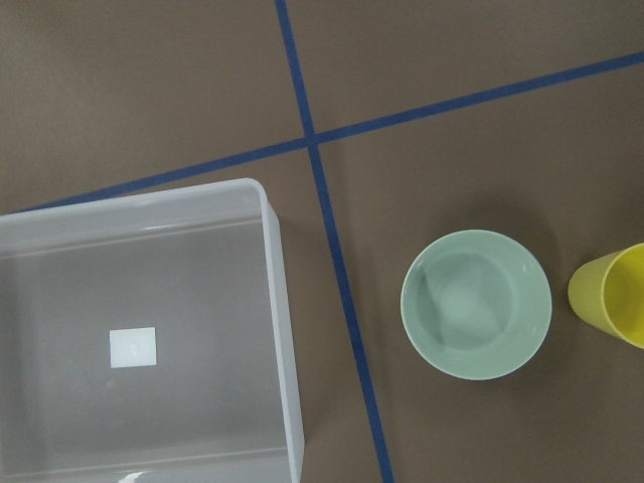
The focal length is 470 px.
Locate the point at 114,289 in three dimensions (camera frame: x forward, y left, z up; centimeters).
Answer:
(44.5, 19.8, -4.3)

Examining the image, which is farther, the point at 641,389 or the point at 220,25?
the point at 220,25

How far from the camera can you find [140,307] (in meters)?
0.442

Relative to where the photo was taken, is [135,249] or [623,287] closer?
[623,287]

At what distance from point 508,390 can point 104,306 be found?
378 mm

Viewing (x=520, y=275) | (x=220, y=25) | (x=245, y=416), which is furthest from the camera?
(x=220, y=25)

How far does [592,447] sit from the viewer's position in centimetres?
39.8

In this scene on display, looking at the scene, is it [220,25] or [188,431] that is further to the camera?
[220,25]

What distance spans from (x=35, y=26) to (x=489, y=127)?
1.519ft

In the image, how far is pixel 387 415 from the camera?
41.5 cm

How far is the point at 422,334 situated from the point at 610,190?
21.0 centimetres

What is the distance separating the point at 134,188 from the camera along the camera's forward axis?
45.4 cm

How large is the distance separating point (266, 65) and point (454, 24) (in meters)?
0.181

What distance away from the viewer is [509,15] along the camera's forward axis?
1.420 ft

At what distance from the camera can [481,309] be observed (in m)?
0.416

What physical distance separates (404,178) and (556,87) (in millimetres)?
161

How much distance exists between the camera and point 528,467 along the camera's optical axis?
401 millimetres

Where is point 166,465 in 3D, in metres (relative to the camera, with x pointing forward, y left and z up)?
(0.426, 0.142, -0.202)

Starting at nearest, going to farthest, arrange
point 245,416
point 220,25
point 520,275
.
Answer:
point 520,275
point 245,416
point 220,25

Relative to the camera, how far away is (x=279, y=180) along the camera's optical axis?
441 mm

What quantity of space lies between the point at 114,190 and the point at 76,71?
12.9 cm

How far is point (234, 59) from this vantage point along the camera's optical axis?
0.454m

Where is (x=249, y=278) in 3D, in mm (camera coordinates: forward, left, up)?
(435, 68, -32)
